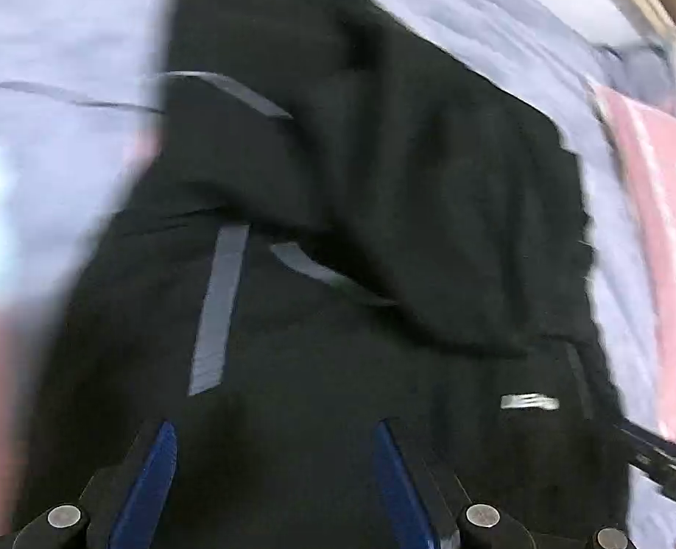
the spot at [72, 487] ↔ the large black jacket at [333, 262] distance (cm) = 19.2
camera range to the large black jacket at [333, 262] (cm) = 27.6
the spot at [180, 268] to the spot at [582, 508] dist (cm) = 40.4
